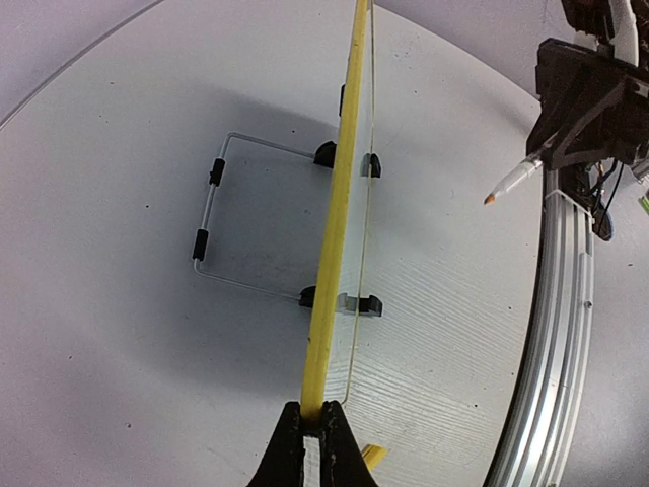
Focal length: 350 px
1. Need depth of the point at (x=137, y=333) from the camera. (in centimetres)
About 26.4 centimetres.
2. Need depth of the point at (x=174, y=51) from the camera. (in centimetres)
About 41.1 centimetres.
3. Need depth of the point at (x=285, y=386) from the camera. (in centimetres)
About 27.3 centimetres.
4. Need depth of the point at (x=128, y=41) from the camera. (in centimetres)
About 40.7 centimetres.
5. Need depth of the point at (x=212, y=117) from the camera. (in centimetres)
About 37.3 centimetres.
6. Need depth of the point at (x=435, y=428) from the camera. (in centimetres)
About 27.9 centimetres.
